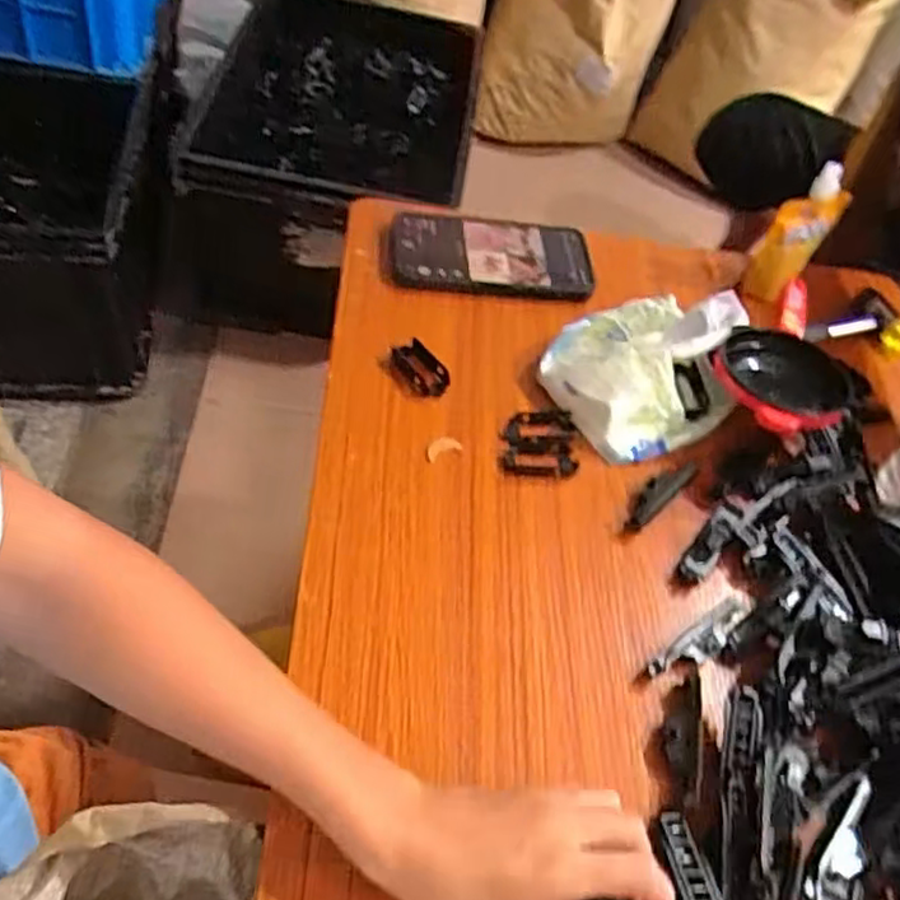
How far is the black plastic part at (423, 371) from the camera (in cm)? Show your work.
Edge pixels: (395, 346), (444, 394)
Real size across the view ≈ 4.8 cm
Apparent size = √((444 − 395)² + (394 − 346)²) = 69 px
Focal length ≈ 830 px
Distance from the camera = focal length × real size ÷ apparent size = 830 × 4.8 ÷ 69 = 57.7 cm
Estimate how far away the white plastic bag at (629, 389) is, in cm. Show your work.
Edge pixels: (536, 379), (717, 379)
Real size across the view ≈ 12.5 cm
Apparent size = 717 − 536 = 181 px
Distance from the camera = focal length × real size ÷ apparent size = 830 × 12.5 ÷ 181 = 57.3 cm
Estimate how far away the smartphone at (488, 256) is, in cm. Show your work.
Edge pixels: (384, 248), (591, 267)
Real size across the view ≈ 16.7 cm
Apparent size = √((591 − 384)² + (267 − 248)²) = 208 px
Distance from the camera = focal length × real size ÷ apparent size = 830 × 16.7 ÷ 208 = 66.6 cm
